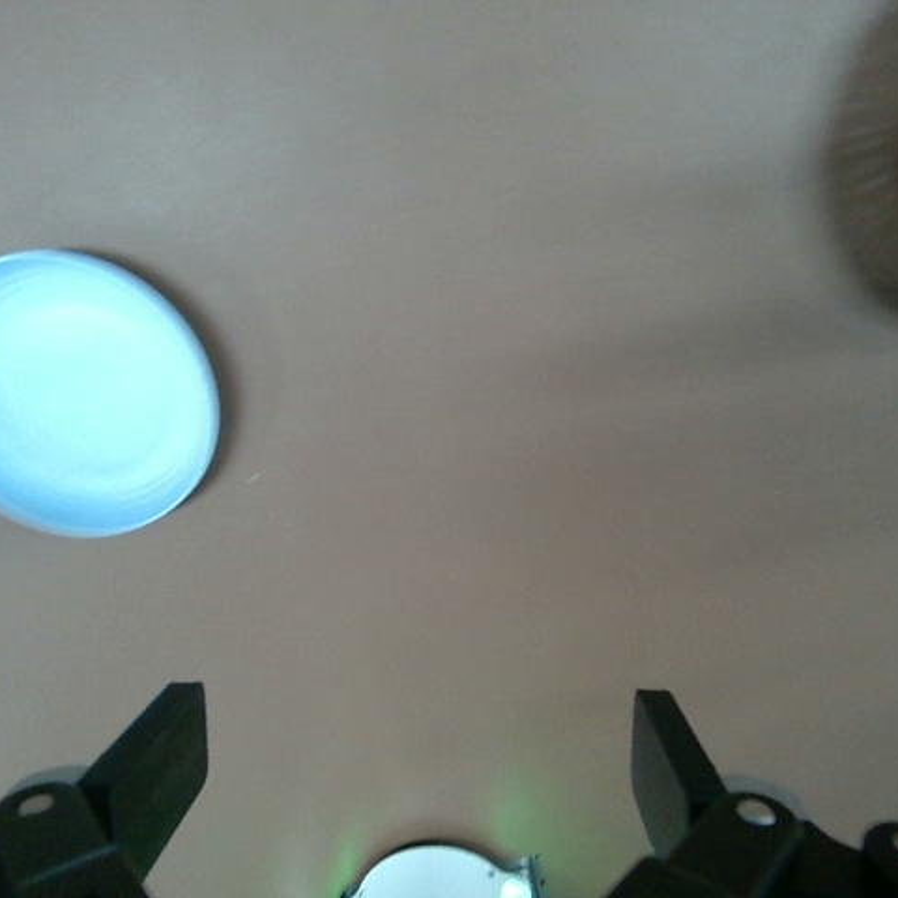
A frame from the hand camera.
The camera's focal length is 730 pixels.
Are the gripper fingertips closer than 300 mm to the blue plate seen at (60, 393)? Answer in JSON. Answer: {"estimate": false}
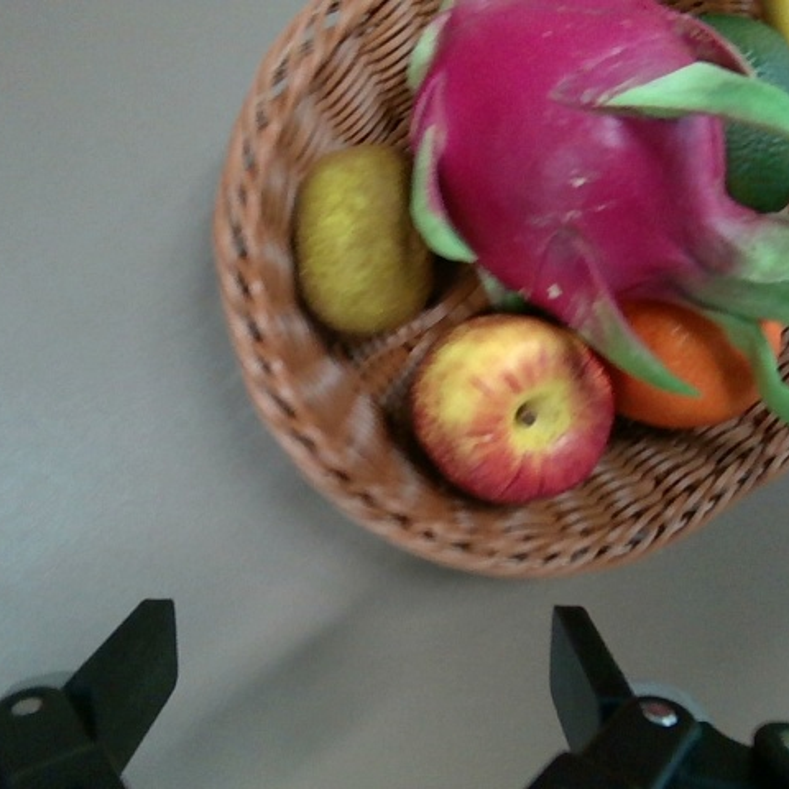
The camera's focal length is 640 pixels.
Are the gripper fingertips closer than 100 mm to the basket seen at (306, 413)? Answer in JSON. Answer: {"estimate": true}
